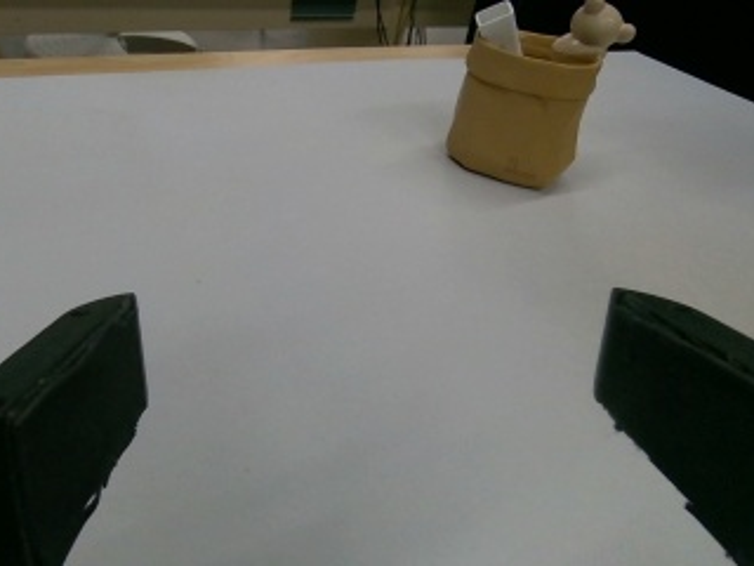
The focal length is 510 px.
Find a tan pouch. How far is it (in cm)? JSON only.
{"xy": [526, 93], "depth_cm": 29.3}
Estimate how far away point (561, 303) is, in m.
0.25
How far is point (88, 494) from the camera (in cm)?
7.2
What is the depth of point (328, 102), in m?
0.39
